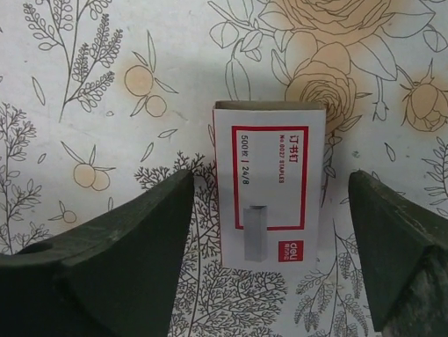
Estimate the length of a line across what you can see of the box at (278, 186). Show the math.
True span ≈ 3.8 cm
Endpoints: (218, 186), (320, 186)
Span in the image = 320 - 218 = 102 px
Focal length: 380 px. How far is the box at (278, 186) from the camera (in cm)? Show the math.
Distance = focal length · true span / span in the image = 380 · 3.8 / 102 = 14.2 cm
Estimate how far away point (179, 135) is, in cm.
14.6
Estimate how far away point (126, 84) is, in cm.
13.9
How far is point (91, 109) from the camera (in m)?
0.14
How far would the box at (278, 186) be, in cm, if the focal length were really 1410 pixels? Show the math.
Distance = focal length · true span / span in the image = 1410 · 3.8 / 102 = 52.5 cm
